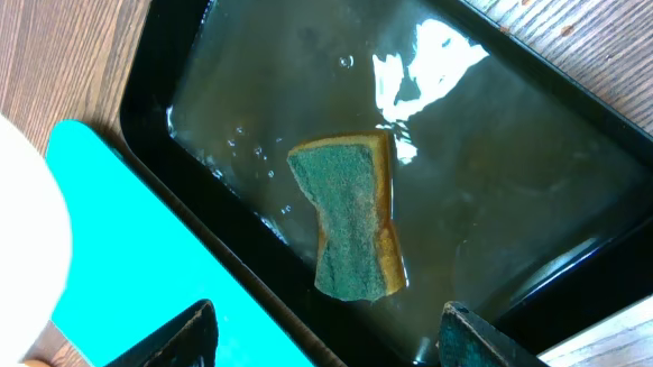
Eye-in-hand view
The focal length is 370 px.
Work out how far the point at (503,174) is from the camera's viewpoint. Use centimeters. Roughly 18.2 cm.
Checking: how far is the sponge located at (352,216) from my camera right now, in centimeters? 20.3 cm, roughly.
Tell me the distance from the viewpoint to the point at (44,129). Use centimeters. 36.8 cm, roughly.
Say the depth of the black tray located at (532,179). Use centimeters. About 17.7 cm.
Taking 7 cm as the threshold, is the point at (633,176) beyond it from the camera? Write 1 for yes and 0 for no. 1
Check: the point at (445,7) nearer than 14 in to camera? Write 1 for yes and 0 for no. 1
